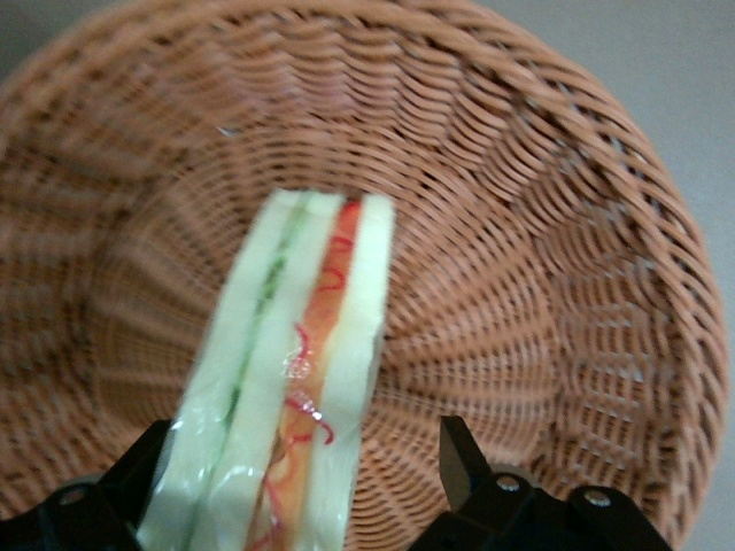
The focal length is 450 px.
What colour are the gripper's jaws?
Black

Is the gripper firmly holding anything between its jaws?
No, the jaws look open, with a clear gap beside the right one.

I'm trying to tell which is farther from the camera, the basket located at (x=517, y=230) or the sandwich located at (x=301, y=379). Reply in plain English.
The basket.

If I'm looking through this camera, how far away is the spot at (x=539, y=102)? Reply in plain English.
About 13.2cm from the camera.

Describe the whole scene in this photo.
A round brown woven basket sits on a plain grey surface and fills most of the view. A sandwich with white bread and green and orange-red fillings, in clear wrapping, is in front of the basket's inside. Two black gripper jaws reach in from the bottom edge.

